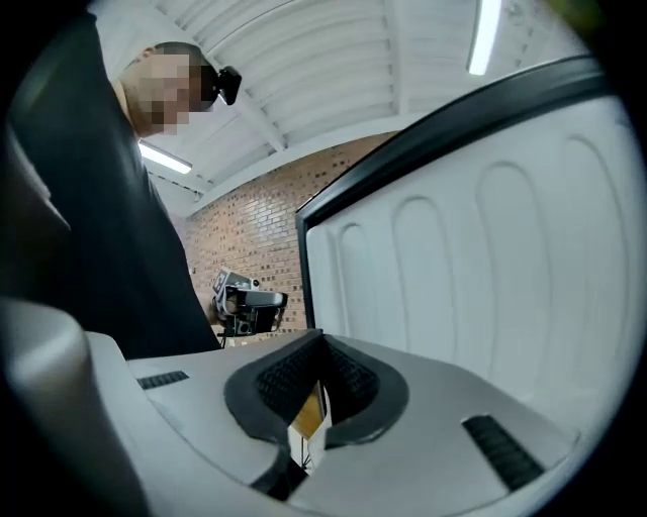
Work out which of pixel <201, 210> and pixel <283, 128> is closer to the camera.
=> Pixel <283, 128>
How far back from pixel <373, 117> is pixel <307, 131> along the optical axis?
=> Approximately 0.23 metres
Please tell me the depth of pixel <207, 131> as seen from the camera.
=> Approximately 1.33 metres
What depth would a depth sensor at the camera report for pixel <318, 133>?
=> Approximately 1.61 metres
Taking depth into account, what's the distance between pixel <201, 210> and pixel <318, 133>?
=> Approximately 2.38 metres
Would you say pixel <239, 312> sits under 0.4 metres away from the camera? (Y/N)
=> Y
